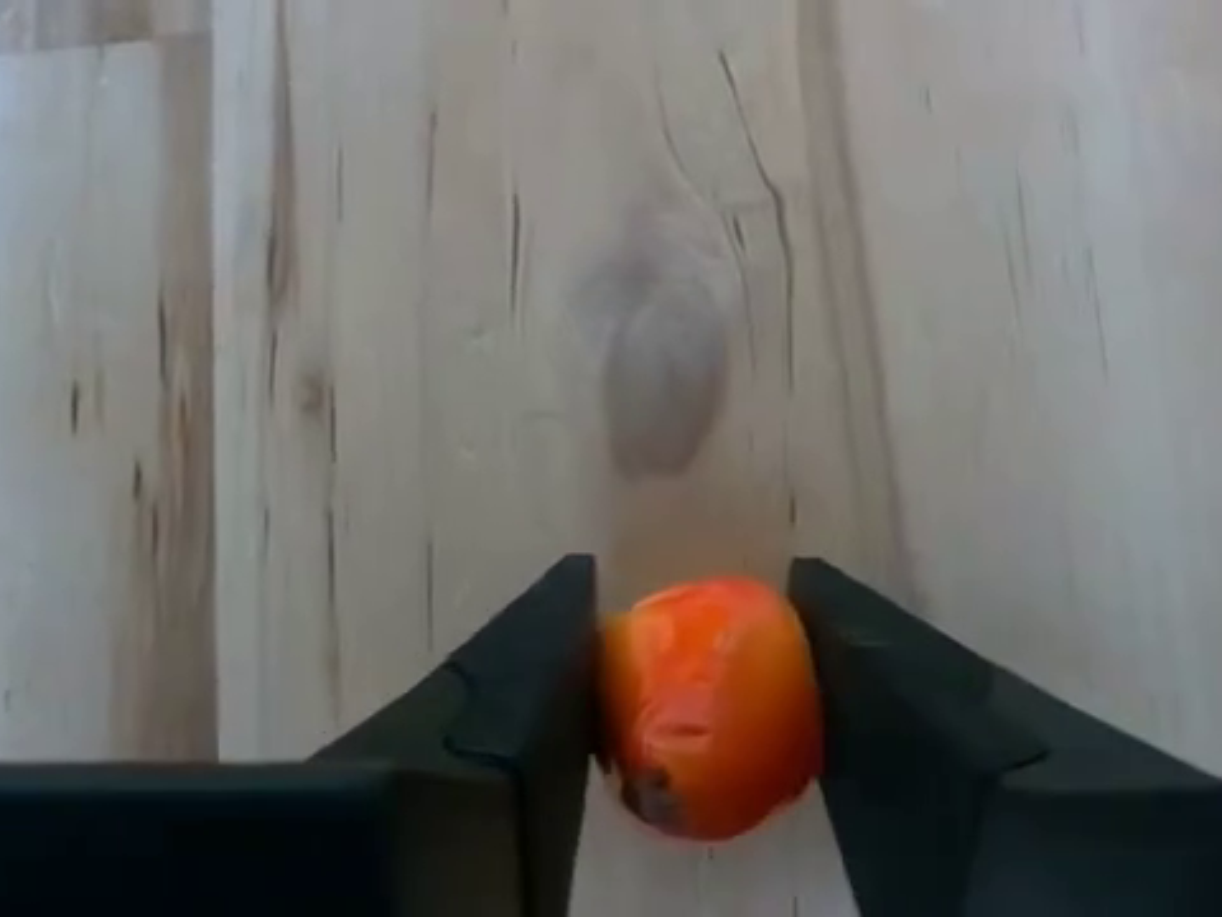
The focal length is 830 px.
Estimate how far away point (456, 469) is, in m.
0.115
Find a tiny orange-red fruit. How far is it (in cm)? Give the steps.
Pixel: (709, 696)
Endpoints: (705, 582), (715, 839)
Size in the image = sqrt((715 - 705)^2 + (839 - 582)^2) = 257 px
Actual size ≈ 2.6 cm
Depth = focal length * actual size / size in the image = 830 * 2.6 / 257 = 8.4 cm
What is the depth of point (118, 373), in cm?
12.1
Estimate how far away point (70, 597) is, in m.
0.119
